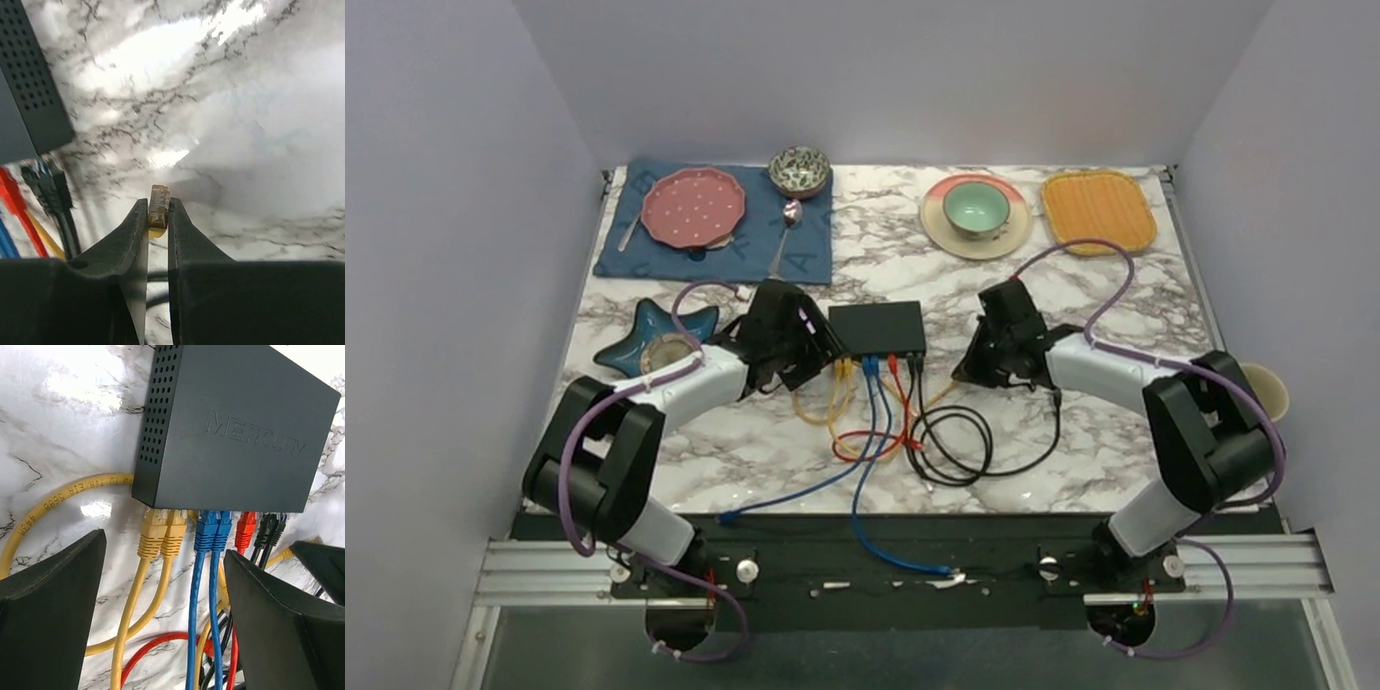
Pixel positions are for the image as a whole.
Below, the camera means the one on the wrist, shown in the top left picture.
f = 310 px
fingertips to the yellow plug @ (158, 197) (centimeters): 0.5
